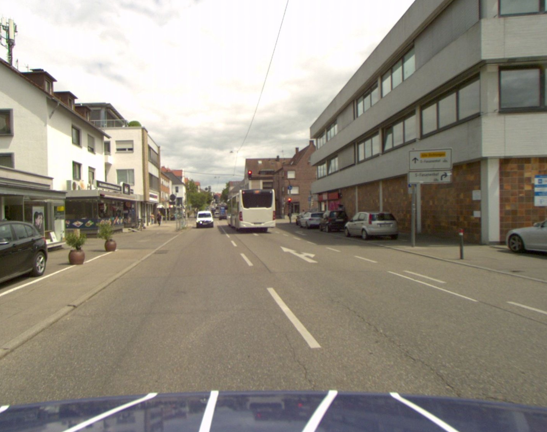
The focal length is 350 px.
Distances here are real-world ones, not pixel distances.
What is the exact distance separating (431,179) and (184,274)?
10372mm

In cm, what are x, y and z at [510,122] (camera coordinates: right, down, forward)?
(852, -347, 1468)

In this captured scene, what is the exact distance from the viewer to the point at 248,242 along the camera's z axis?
19.1m

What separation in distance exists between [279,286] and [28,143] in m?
19.8

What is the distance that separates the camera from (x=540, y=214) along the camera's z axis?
1549cm

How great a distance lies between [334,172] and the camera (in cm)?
3822

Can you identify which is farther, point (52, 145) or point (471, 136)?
point (52, 145)

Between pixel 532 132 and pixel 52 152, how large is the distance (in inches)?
937

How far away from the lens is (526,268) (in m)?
10.8

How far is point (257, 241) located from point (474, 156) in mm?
10326

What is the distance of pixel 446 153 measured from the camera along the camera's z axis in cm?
1460

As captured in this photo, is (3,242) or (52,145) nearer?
(3,242)

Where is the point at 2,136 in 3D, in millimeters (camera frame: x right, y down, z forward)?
(-16842, -4923, 19165)

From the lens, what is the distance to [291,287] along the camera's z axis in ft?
25.5

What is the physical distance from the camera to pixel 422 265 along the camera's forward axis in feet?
38.2

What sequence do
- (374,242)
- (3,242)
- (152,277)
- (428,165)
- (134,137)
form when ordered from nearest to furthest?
1. (3,242)
2. (152,277)
3. (428,165)
4. (374,242)
5. (134,137)

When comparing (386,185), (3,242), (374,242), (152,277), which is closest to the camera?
(3,242)

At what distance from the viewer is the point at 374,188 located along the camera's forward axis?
1079 inches

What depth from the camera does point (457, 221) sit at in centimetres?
1738

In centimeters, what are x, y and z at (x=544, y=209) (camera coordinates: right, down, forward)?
(1018, -25, 1554)

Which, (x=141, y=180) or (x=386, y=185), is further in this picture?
(x=141, y=180)

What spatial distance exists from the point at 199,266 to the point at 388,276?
5357 mm

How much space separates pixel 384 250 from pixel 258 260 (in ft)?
20.2
